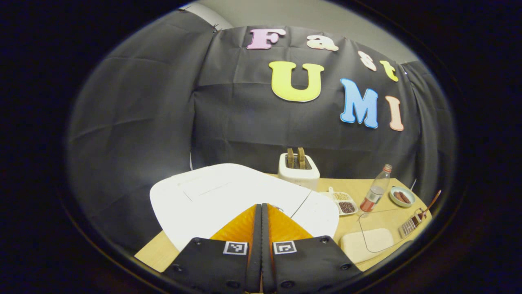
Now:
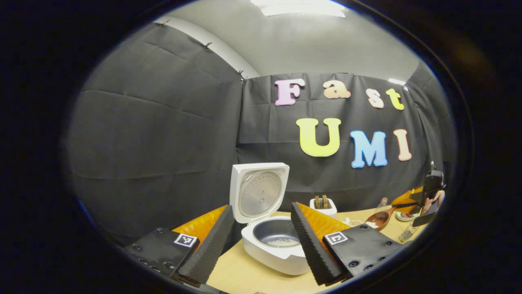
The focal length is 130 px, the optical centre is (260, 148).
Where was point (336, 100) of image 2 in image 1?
[320, 51]
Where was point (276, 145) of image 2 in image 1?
[242, 86]
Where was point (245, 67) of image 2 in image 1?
[221, 23]
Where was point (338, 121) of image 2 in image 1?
[321, 68]
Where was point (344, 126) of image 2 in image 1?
[329, 76]
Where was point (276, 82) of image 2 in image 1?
[252, 31]
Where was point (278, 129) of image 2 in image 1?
[247, 70]
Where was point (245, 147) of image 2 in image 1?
[205, 90]
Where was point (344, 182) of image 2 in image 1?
[325, 139]
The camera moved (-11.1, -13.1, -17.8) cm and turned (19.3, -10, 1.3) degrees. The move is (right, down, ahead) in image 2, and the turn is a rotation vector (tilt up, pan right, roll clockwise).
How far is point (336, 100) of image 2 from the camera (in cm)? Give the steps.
Match in image 1: (320, 51)
Lens distortion: too large to triangulate
Estimated depth ≈ 90.8 cm
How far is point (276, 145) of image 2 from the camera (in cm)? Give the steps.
Match in image 1: (242, 86)
Lens distortion: too large to triangulate
Estimated depth ≈ 104.0 cm
